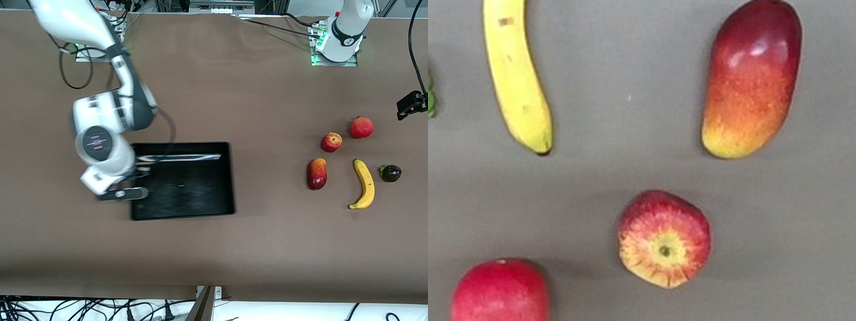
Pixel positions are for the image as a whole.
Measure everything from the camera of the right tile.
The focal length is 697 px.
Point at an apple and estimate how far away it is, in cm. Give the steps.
Position in the image: (667, 239)
Edges: (620, 218), (706, 261)
Apparent size = √((706 - 620)² + (261 - 218)²) = 96 px
True size ≈ 6.9 cm
Distance from the camera = focal length · true size / apparent size = 697 · 6.9 / 96 = 50.1 cm
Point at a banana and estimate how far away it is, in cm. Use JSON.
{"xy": [514, 22], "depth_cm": 50.1}
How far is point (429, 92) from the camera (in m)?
0.533
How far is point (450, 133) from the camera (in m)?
0.556
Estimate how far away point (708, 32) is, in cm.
53.4
